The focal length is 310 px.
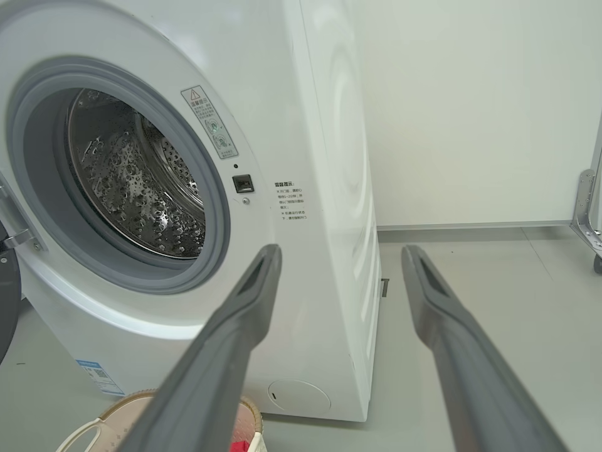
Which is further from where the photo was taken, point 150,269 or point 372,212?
point 372,212

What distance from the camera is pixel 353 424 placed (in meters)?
0.517

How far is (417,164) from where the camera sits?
0.832 metres

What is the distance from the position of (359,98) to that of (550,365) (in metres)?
0.609

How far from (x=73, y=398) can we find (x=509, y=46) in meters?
1.232

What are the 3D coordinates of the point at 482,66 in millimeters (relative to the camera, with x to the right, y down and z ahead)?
(416, -367, 664)

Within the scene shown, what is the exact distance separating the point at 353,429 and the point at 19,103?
2.156 feet

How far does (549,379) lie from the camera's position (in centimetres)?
50.4

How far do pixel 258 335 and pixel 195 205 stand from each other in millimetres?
634

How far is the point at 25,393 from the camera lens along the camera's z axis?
734 mm

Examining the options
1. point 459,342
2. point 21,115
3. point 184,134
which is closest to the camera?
point 459,342

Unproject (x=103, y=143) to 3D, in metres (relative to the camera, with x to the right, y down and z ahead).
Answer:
(-0.354, -0.148, 0.573)

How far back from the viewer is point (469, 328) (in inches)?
2.66

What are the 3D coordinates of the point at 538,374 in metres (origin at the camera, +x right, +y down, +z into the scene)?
(0.433, 0.272, 0.516)

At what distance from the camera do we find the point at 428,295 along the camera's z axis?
77 millimetres

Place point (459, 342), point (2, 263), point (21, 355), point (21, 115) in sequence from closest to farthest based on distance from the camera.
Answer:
point (459, 342) < point (21, 115) < point (2, 263) < point (21, 355)

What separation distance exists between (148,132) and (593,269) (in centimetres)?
114.2

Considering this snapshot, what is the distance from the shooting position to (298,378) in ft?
1.532

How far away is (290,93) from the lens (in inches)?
10.64

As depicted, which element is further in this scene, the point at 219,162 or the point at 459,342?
the point at 219,162

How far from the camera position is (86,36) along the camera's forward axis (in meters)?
0.307

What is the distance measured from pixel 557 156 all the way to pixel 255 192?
79.6cm

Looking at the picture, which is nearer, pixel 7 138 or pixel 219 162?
pixel 219 162
